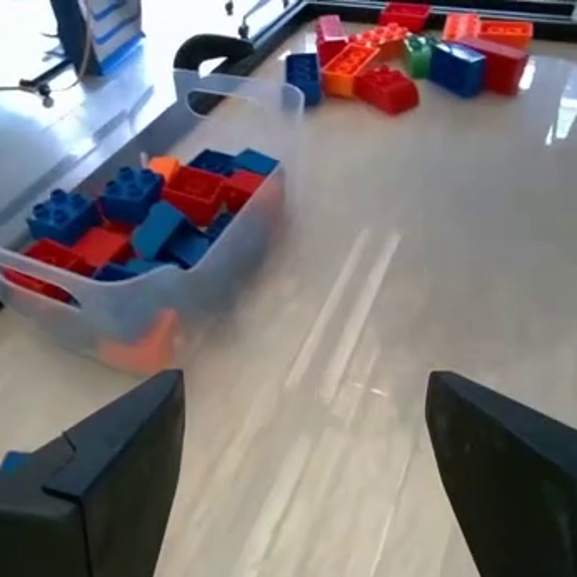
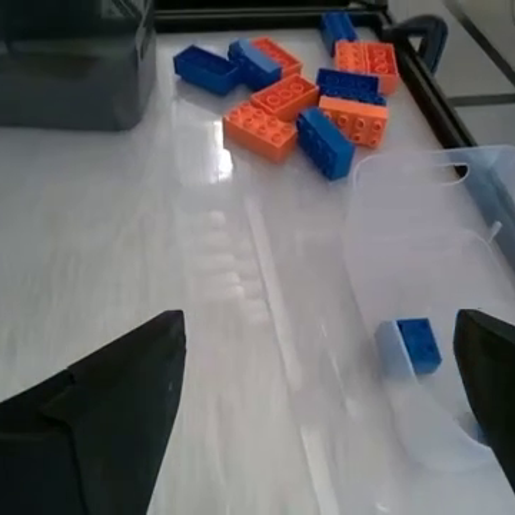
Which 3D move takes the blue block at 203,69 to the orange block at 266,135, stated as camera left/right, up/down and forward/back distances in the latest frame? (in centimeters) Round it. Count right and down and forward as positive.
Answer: (6, 8, -5)
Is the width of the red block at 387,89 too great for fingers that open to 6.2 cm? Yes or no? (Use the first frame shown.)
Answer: No.
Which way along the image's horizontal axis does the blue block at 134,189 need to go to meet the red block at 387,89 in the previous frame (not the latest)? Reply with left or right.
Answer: right
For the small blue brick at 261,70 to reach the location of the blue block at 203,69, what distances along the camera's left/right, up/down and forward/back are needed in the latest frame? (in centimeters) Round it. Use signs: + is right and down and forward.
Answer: (-6, -1, 1)
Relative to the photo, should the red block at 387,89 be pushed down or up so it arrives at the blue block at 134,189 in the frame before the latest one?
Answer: down
